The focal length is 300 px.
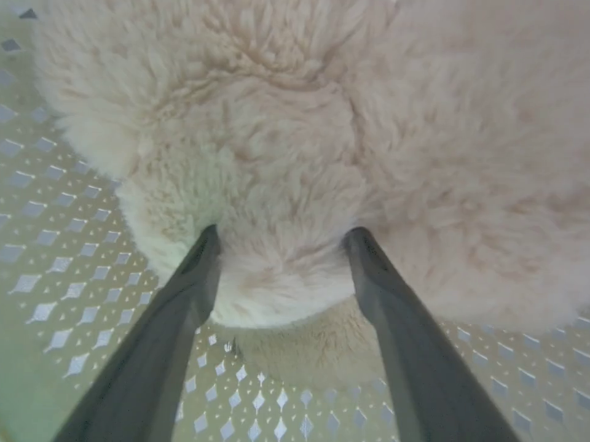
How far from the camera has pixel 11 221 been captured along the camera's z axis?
0.362ft

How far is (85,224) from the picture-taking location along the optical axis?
0.138 m

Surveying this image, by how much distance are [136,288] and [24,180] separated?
0.227ft

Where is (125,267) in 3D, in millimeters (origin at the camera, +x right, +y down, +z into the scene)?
(-87, 24, 152)

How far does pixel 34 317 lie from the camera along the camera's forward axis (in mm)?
111

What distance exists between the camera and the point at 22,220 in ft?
0.374

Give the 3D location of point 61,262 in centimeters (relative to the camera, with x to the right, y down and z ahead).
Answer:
(-10.0, 1.8, 12.5)

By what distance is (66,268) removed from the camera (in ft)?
0.416

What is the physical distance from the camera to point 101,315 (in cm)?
13.5

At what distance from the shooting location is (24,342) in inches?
4.14

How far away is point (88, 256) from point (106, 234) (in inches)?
0.55

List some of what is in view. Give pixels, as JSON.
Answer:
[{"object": "plush laundry", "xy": [335, 153]}]

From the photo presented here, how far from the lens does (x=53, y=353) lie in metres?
0.113
